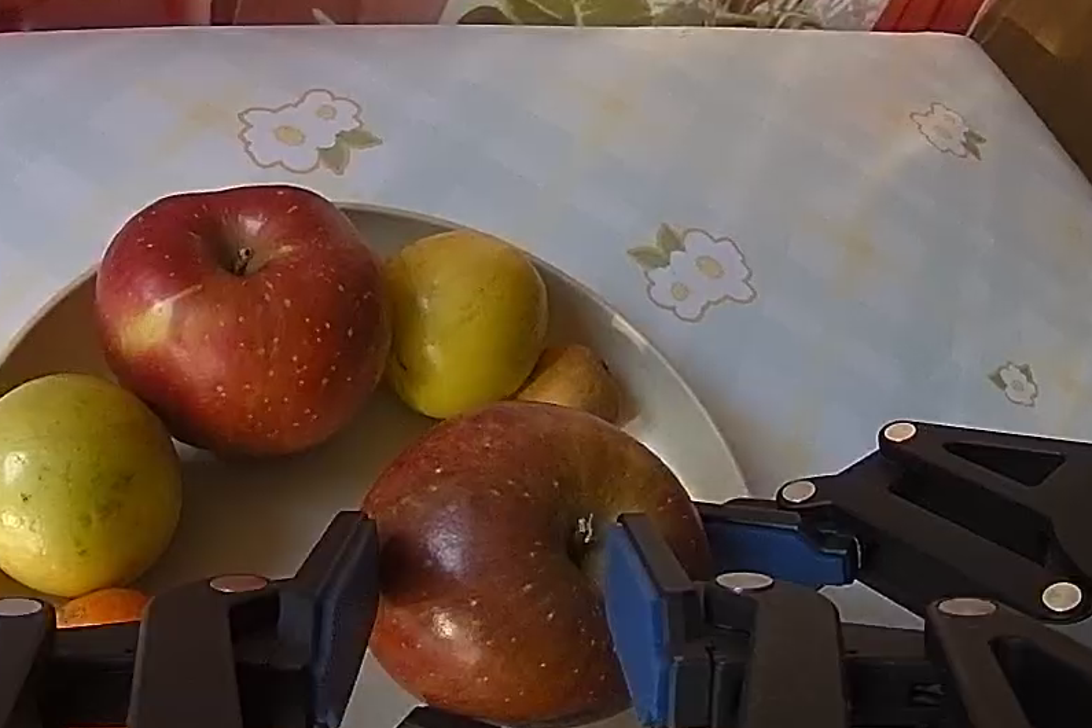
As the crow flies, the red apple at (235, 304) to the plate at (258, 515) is 2.3in.
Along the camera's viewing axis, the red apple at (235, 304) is 8.3in out.
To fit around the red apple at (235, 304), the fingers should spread 2.5in.
